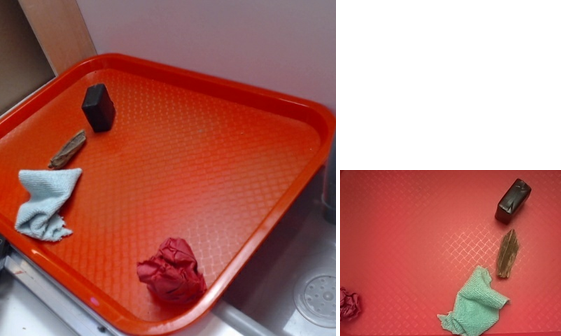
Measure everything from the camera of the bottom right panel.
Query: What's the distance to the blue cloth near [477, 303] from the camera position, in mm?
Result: The camera is 270 millimeters from the blue cloth near [477, 303].
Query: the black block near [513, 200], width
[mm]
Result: Somewhere near 26 millimeters.
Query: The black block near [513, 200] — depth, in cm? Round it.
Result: Depth: 26 centimeters.
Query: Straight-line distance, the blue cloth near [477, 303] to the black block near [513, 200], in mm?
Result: Close to 134 millimeters.
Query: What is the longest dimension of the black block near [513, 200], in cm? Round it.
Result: I'd put the black block near [513, 200] at 6 centimeters.
